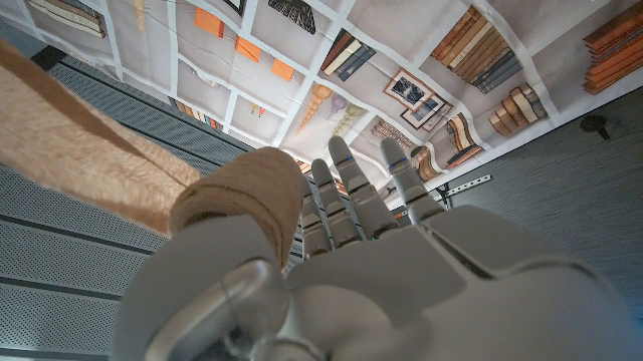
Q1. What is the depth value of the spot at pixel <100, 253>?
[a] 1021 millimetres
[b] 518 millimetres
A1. a

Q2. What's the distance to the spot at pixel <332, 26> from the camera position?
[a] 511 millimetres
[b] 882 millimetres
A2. a

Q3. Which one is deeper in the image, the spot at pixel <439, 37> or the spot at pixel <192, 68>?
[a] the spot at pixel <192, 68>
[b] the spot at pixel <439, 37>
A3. a

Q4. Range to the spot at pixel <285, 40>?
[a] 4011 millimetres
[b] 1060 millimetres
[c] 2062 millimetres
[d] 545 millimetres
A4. d

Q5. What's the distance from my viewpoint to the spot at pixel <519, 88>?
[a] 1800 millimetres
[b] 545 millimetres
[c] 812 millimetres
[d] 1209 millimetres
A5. b

